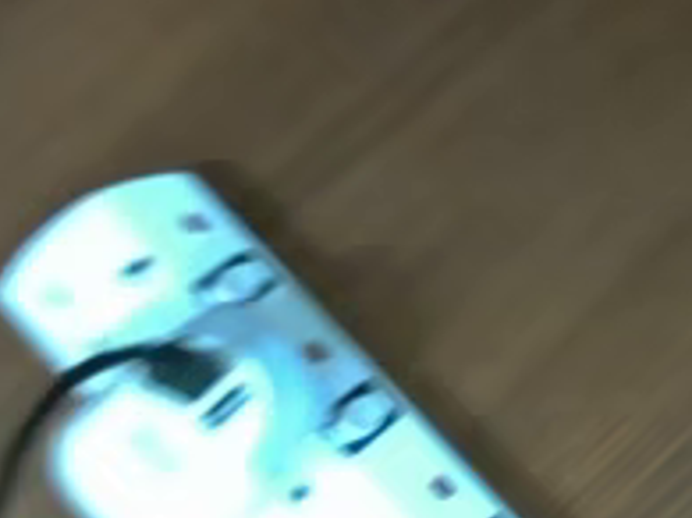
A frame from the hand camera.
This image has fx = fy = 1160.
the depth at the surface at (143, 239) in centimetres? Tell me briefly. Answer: Roughly 35.7 cm.
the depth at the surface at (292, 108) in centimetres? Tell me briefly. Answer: Roughly 39.2 cm.
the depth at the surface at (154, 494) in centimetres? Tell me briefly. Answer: Roughly 30.3 cm.
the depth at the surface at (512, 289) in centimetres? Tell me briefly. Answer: Roughly 36.3 cm.
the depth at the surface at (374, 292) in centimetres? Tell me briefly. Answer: Roughly 36.9 cm.
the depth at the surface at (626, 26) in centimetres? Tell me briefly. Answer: Roughly 38.3 cm.
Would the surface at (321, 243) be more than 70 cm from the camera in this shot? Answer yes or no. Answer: No
